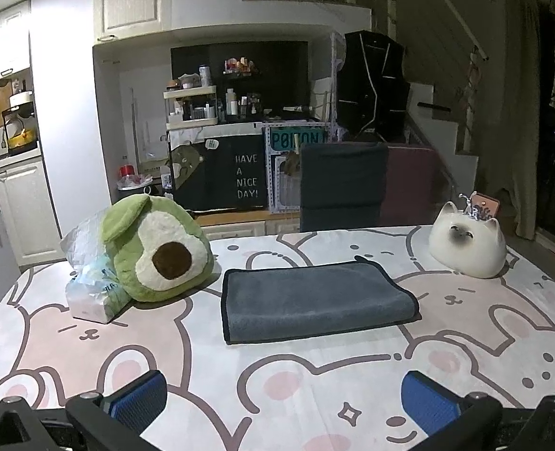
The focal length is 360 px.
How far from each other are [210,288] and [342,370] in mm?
287

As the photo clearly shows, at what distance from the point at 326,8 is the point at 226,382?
212.1cm

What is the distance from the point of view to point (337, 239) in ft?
2.585

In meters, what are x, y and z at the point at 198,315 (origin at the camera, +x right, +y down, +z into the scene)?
(-0.125, 0.139, 0.540)

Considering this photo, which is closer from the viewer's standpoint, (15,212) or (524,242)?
(15,212)

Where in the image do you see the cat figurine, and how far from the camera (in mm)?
(467, 245), 622 mm

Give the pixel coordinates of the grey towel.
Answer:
(314,302)

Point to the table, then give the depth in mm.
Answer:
(47, 353), 447 mm

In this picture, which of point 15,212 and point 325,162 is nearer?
point 325,162

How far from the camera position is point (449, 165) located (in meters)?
2.368

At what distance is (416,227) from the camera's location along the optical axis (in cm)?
85.2

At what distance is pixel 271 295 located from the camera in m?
0.573

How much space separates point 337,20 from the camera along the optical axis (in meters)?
1.887

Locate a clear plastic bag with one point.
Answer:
(93,276)

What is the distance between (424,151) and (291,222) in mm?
987

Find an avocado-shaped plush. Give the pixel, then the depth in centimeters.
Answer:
(158, 251), 56.0 centimeters

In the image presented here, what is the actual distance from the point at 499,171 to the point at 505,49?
3.821 feet

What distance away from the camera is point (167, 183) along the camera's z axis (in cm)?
235.3

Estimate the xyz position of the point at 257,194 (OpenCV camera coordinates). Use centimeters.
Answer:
(-12.8, -20.9, 235.1)

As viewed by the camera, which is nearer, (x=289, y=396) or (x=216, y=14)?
(x=289, y=396)

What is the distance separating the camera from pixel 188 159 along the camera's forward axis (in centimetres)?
221.6

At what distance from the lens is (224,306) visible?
524 mm
